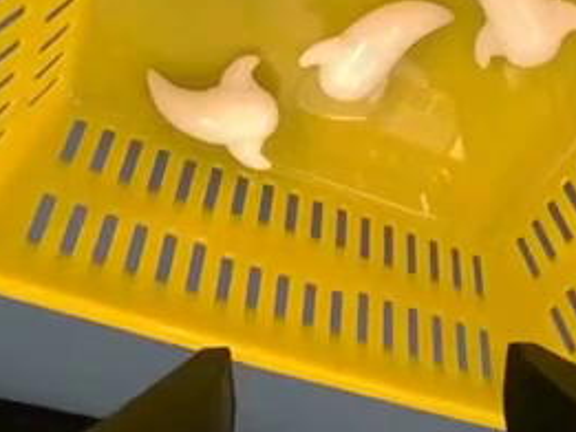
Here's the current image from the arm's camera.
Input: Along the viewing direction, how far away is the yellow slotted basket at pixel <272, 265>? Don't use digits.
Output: Seventeen centimetres.
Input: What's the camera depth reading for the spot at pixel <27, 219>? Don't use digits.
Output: Fifteen centimetres.
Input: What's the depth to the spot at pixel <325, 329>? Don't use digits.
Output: Seventeen centimetres.
